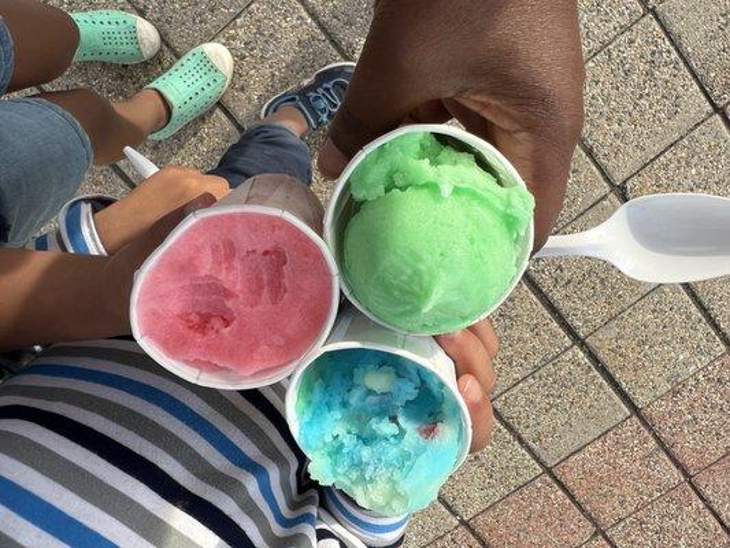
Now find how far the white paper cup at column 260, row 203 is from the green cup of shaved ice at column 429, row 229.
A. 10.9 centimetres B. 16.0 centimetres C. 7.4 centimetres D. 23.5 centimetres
C

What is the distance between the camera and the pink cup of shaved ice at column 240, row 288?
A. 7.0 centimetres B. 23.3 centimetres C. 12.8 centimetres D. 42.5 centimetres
D

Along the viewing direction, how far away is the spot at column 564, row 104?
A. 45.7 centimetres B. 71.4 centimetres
A

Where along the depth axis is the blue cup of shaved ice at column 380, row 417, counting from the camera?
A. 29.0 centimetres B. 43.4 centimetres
B

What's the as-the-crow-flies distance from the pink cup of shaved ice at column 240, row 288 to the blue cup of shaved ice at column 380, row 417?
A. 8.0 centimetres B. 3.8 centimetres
A

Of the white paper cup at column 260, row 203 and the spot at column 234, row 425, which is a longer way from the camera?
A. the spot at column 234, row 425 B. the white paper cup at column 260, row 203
A

